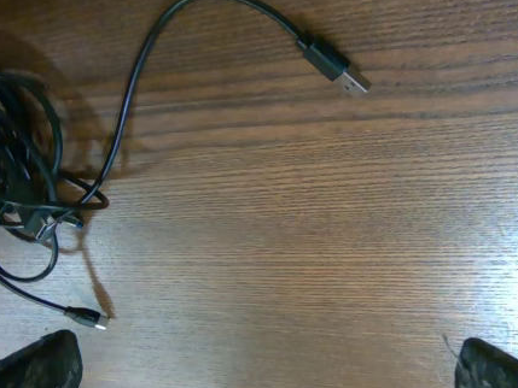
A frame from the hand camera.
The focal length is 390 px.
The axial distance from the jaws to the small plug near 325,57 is 105 millimeters.
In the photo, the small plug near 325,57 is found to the right of the gripper.
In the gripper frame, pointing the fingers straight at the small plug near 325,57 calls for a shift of 22 millimeters right and 62 millimeters up.
